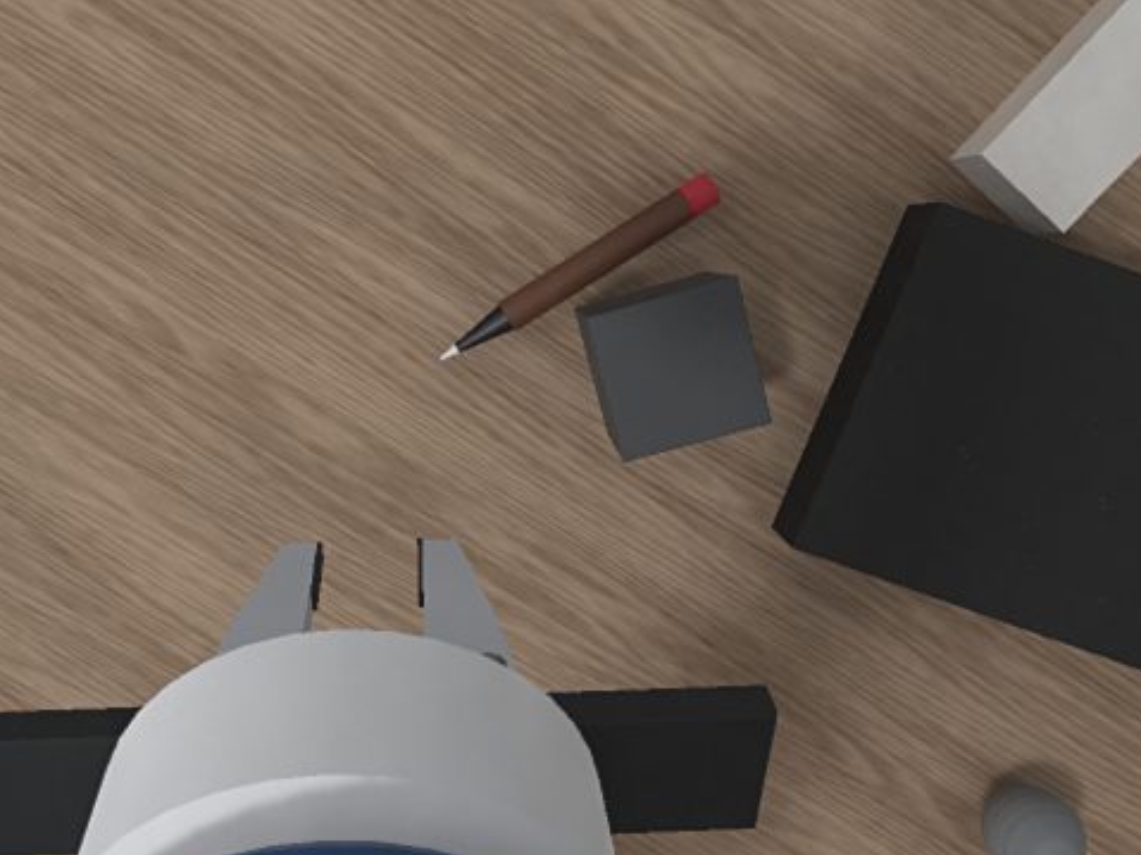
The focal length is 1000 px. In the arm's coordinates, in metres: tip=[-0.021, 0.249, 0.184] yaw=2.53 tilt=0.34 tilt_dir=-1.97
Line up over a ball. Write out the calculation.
Ball: pixel (1034, 834)
Spot straight below the gripper: (442, 368)
Offset right in the picture ≈ 0.244 m
Offset up in the picture ≈ -0.195 m
Picture right, in the arm's axes = (cos(yaw), sin(yaw)) = (cos(2.53), sin(2.53)) = (-0.819, 0.574)
Picture up, in the arm's axes = (-sin(yaw), cos(yaw)) = (-0.574, -0.819)
Move = offset right × picture right + offset up × picture up = 0.244 × (-0.819, 0.574) + (-0.195) × (-0.574, -0.819) = (-0.088, 0.300) m
New position = tip + move = (-0.021, 0.249) + (-0.088, 0.300) = (-0.109, 0.549) m
Distance to move = √((-0.088)² + 0.300²) = 0.313 m
Lined up before moving (within 0.02 m)? 0.313 ≥ 0.02, so no
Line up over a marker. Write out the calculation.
Marker: pixel (594, 260)
Spot straight below the gripper: (442, 368)
Offset right in the picture ≈ 0.063 m
Offset up in the picture ≈ 0.044 m
Picture right, in the arm's axes = (cos(yaw), sin(yaw)) = (cos(2.53), sin(2.53)) = (-0.819, 0.574)
Picture up, in the arm's axes = (-sin(yaw), cos(yaw)) = (-0.574, -0.819)
Move = offset right × picture right + offset up × picture up = 0.063 × (-0.819, 0.574) + 0.044 × (-0.574, -0.819) = (-0.077, 0.000) m
New position = tip + move = (-0.021, 0.249) + (-0.077, 0.000) = (-0.098, 0.249) m
Distance to move = √((-0.077)² + 0.000²) = 0.077 m
Lined up before moving (within 0.02 m)? 0.077 ≥ 0.02, so no
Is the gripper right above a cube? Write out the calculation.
Cube: pixel (672, 365)
Spot straight below the gripper: (442, 368)
Offset right in the picture ≈ 0.088 m
Offset up in the picture ≈ 0.007 m
Picture right, in the arm's axes = (cos(yaw), sin(yaw)) = (cos(2.53), sin(2.53)) = (-0.819, 0.574)
Picture up, in the arm's axes = (-sin(yaw), cos(yaw)) = (-0.574, -0.819)
Move = offset right × picture right + offset up × picture up = 0.088 × (-0.819, 0.574) + 0.007 × (-0.574, -0.819) = (-0.076, 0.045) m
New position = tip + move = (-0.021, 0.249) + (-0.076, 0.045) = (-0.097, 0.294) m
Distance to move = √((-0.076)² + 0.045²) = 0.088 m
Lined up (within 0.02 m)? 0.088 ≥ 0.02, so no
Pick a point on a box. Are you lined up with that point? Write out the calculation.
Box: pixel (1023, 444)
Spot straight below the gripper: (442, 368)
Offset right in the picture ≈ 0.229 m
Offset up in the picture ≈ -0.030 m
Picture right, in the arm's axes = (cos(yaw), sin(yaw)) = (cos(2.53), sin(2.53)) = (-0.819, 0.574)
Picture up, in the arm's axes = (-sin(yaw), cos(yaw)) = (-0.574, -0.819)
Move = offset right × picture right + offset up × picture up = 0.229 × (-0.819, 0.574) + (-0.030) × (-0.574, -0.819) = (-0.170, 0.156) m
New position = tip + move = (-0.021, 0.249) + (-0.170, 0.156) = (-0.191, 0.405) m
Distance to move = √((-0.170)² + 0.156²) = 0.231 m
Lined up (within 0.02 m)? 0.231 ≥ 0.02, so no
